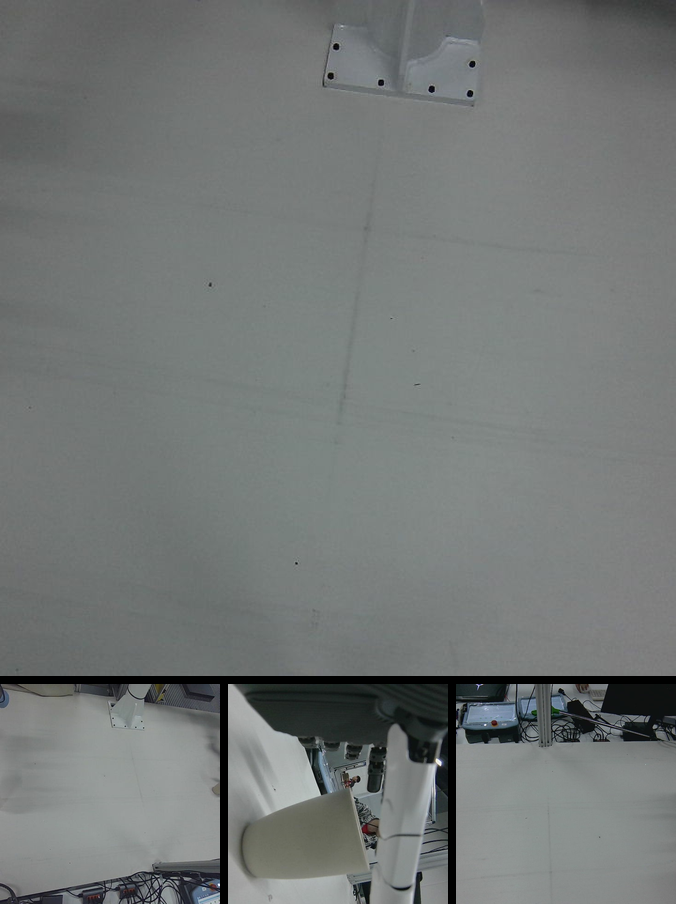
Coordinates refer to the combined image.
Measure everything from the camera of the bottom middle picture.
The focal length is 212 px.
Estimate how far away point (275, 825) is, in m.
0.184
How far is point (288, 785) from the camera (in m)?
0.366
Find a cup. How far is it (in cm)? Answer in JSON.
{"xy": [305, 842], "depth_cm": 16.7}
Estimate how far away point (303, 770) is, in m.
0.509
